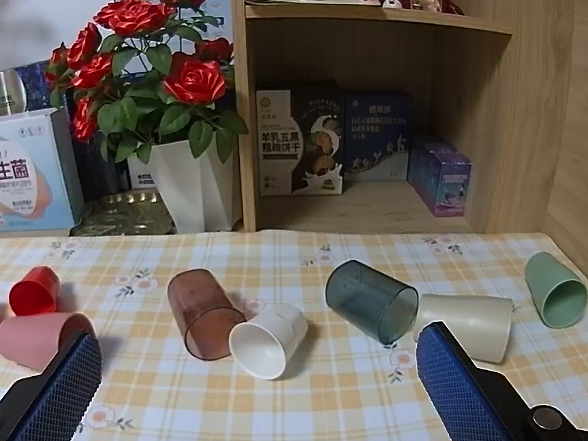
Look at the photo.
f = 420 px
If some code reports x(the pink cup near <29, 343>) > x(the translucent brown cup near <203, 309>) for this photo, which way across the image, right or left, does its x-axis run?

Left.

False or true: from the camera, it is false that the white cup near <264, 343> is left of the pink cup near <29, 343>?

True.

Counting objects from the left edge of the photo, would the red cup near <33, 297> be counted before the white cup near <264, 343>?

Yes.

Which direction, right or left as seen by the camera, moves the translucent brown cup near <203, 309> horizontally farther from the red cup near <33, 297>?

Right.

